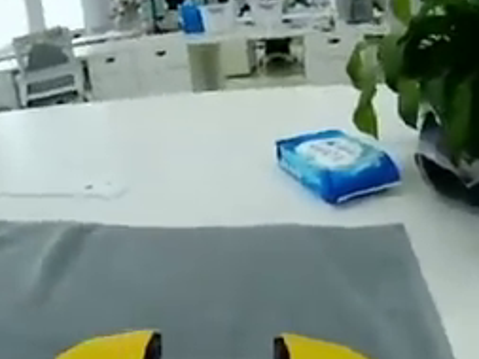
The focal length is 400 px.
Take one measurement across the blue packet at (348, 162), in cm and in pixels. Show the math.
Actual size: about 12.9 cm
Endpoints: (293, 176), (385, 153)
Apparent size = sqrt((385 - 293)^2 + (176 - 153)^2) = 95 px
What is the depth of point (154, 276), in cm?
37.9
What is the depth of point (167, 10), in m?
5.559
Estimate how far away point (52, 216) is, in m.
0.522
